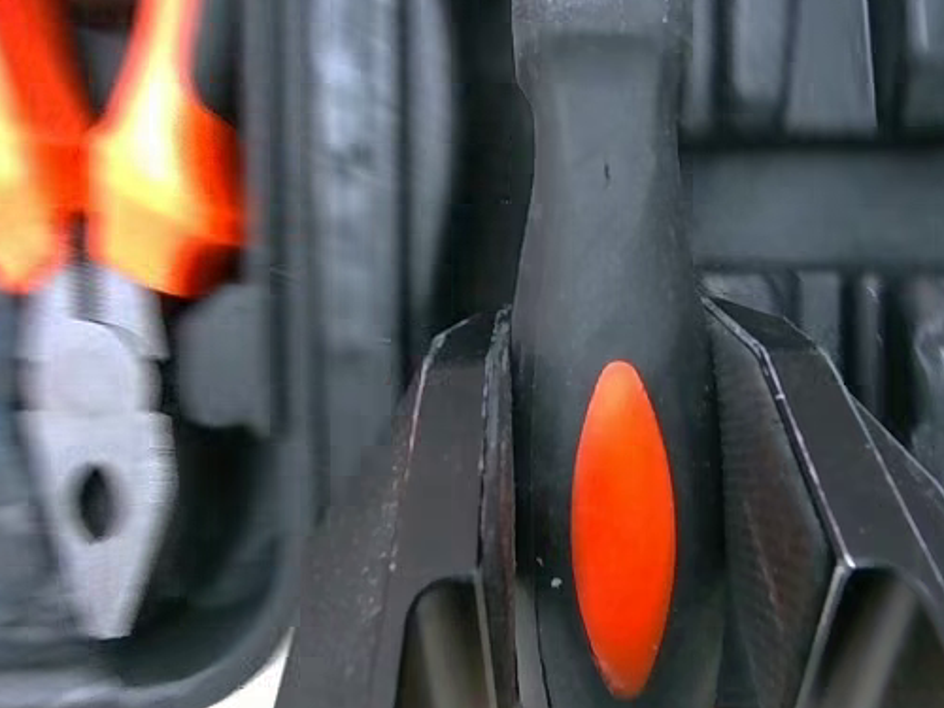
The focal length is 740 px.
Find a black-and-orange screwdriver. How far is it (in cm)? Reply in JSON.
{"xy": [616, 440], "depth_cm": 7.2}
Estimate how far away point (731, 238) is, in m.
0.121
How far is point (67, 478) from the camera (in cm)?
11.4
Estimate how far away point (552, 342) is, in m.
0.076
